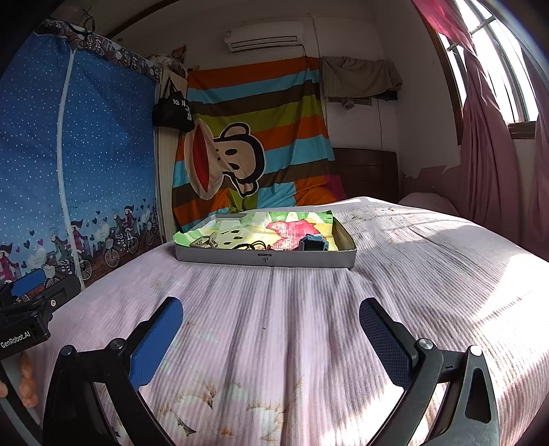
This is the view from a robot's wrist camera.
Is the spot at pixel <210, 211> nearer to the point the photo was taken from than the bright printed cloth at <275, 226>? Write 1 for yes and 0 for no.
0

Estimate depth: the spot at pixel <155, 156>.
roughly 1221 millimetres

Based on this photo, what's the distance between the bright printed cloth at <275, 226> and the spot at pixel <210, 211>?
roughly 1000 millimetres

please estimate depth for the spot at pixel <387, 147>
roughly 1605 millimetres

